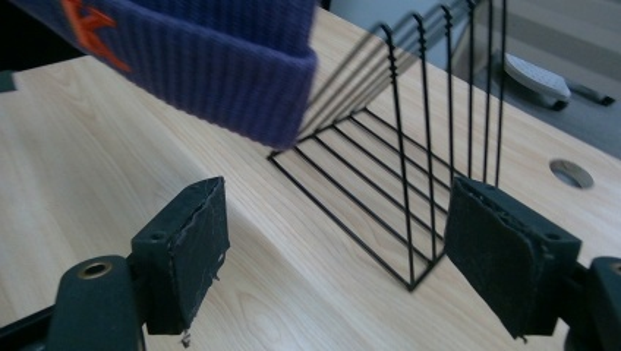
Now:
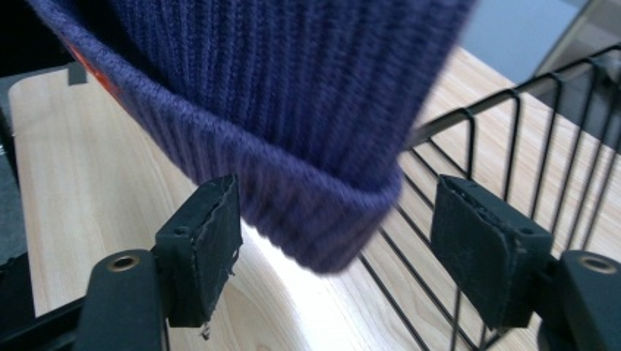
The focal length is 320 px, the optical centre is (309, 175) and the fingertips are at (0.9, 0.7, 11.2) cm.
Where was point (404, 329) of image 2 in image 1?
[370, 258]
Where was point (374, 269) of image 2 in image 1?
[335, 215]
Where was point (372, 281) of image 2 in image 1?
[335, 225]
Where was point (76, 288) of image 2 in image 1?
[37, 278]
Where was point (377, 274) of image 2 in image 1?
[338, 218]
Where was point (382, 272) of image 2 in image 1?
[343, 216]
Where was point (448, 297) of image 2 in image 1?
[402, 227]
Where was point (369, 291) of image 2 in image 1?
[333, 233]
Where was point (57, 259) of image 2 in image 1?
[11, 254]
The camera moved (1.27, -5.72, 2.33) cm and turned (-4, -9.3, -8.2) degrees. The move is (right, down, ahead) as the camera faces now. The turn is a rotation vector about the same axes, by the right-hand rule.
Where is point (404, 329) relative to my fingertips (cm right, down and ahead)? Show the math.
In image 1: (370, 258)
Lens distortion: small
With the camera's turn undone = (370, 258) rotated by (4, 9.3, 8.2) degrees = (413, 249)
Shift in y = 249 − 329 = -80 px
Pixels from centre = 249 − 175 = 74 px
Depth = (focal length × move down − pixels from centre × move ahead) / shift = (320 × (-5.72) − 74 × 2.33) / (-80) = (-1830.4 − 172.42) / (-80) = -2002.82 / (-80) = 25.0 cm
Right of the camera ≈ 7.5 cm
Down from the camera ≈ 12.2 cm
Offset = (right, down, depth) − fingertips = (7.5, 12.2, 25.0) − (0.9, 0.7, 11.2) = (6.6, 11.5, 13.8) cm
Between the fingers? no
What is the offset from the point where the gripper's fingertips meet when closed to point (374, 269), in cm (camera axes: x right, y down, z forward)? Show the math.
In image 1: (335, 215)
Lens distortion: small
With the camera's turn undone = (335, 215) rotated by (4, 9.3, 8.2) degrees = (383, 200)
Shift in y = 200 − 269 = -69 px
Pixels from centre = 200 − 175 = 25 px
Depth = (focal length × move down − pixels from centre × move ahead) / shift = (320 × (-5.72) − 25 × 2.33) / (-69) = (-1830.4 − 58.25) / (-69) = -1888.65 / (-69) = 27.4 cm
Right of the camera ≈ 5.5 cm
Down from the camera ≈ 8.2 cm
Offset = (right, down, depth) − fingertips = (5.5, 8.2, 27.4) − (0.9, 0.7, 11.2) = (4.6, 7.5, 16.2) cm
Between the fingers? no
